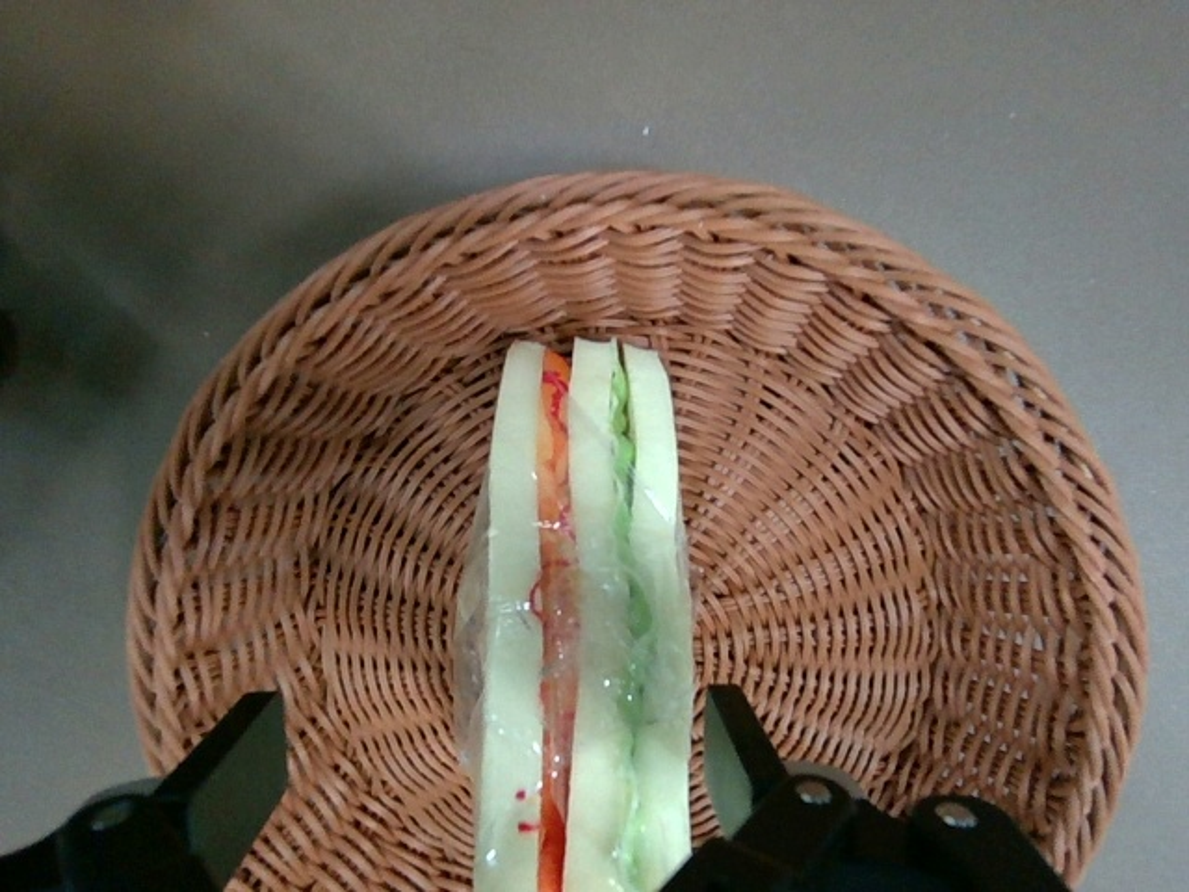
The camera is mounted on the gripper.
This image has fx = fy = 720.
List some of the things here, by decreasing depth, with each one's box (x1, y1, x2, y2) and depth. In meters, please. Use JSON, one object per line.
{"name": "brown wicker basket", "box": [128, 173, 1146, 890], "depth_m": 0.240}
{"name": "wrapped sandwich", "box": [455, 340, 693, 892], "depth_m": 0.169}

